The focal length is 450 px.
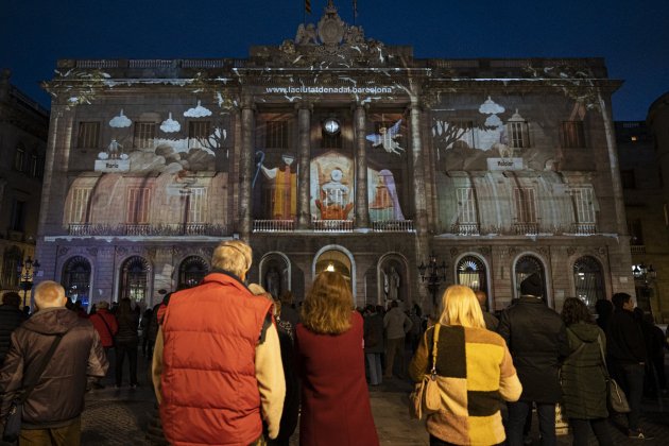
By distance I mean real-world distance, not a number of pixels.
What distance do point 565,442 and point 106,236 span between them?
1004 inches

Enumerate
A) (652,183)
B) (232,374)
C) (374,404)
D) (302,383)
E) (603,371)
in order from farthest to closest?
(652,183) > (374,404) > (603,371) > (302,383) > (232,374)

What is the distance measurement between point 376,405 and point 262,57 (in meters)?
23.2

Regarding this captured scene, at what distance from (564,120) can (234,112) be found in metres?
20.6

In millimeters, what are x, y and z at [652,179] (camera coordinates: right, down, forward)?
(23726, -3208, 33406)

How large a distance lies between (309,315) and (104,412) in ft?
22.8

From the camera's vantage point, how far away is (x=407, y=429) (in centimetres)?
722

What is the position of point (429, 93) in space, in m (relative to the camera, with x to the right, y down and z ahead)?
(5.95, -8.07, 28.02)

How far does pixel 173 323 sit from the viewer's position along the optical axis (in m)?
2.99

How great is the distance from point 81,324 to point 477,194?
2550 cm

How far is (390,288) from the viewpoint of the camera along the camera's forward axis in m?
25.4

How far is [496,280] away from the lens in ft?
85.6

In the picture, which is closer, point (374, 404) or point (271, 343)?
point (271, 343)

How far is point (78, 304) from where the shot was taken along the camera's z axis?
1372 cm

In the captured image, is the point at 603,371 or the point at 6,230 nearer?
the point at 603,371

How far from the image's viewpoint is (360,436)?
3303mm

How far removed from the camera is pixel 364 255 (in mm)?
25266

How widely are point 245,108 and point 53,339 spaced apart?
948 inches

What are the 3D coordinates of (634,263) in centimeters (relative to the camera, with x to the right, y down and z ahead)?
(2158, 294, 3222)

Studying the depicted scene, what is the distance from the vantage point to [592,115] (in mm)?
28016

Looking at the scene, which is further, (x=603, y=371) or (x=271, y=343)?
(x=603, y=371)

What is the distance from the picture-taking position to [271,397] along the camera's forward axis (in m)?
2.96

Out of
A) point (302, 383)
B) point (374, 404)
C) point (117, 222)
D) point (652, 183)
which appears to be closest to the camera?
point (302, 383)
